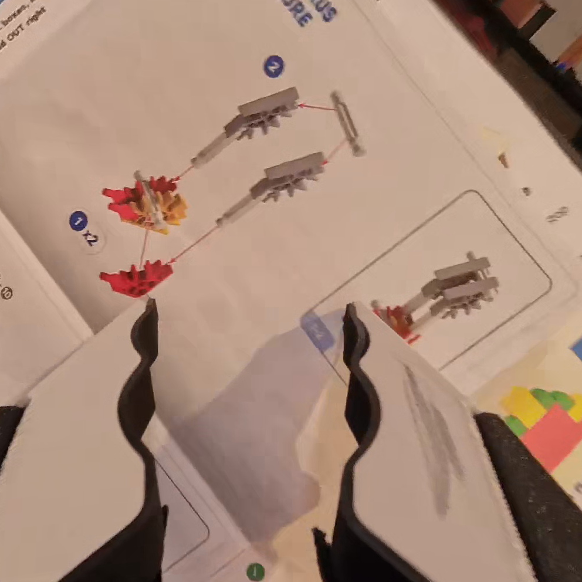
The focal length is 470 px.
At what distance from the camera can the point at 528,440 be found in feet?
0.539

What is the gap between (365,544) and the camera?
0.218 ft

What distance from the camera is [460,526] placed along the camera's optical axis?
0.068m

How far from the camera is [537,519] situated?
0.230ft

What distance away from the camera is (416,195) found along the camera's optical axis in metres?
0.179

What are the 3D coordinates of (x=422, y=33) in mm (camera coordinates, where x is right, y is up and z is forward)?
(46, 90, 191)

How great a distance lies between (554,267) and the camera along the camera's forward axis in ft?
0.578

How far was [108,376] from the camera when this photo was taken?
96 millimetres

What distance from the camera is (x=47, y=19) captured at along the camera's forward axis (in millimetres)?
187

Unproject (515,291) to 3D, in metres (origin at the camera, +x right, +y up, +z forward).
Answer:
(0.078, -0.002, 0.174)

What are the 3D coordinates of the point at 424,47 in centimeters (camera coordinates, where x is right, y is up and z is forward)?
(4.7, 8.5, 19.0)

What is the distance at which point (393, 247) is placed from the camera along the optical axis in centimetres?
17.6
